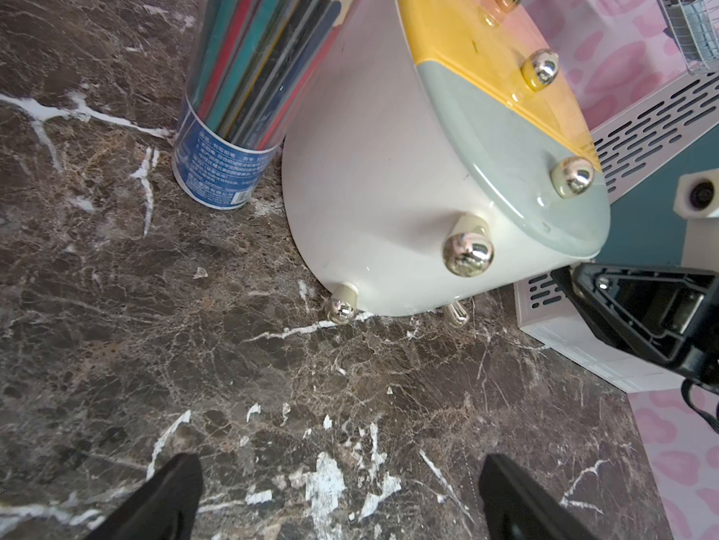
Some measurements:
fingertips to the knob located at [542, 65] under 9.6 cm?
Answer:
no
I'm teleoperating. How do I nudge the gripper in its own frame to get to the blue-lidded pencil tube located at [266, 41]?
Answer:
3.5 cm left, 11.5 cm up, 12.2 cm forward
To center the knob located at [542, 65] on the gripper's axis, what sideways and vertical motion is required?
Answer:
12.1 cm right, 11.1 cm up
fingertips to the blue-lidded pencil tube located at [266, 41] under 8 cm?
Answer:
no
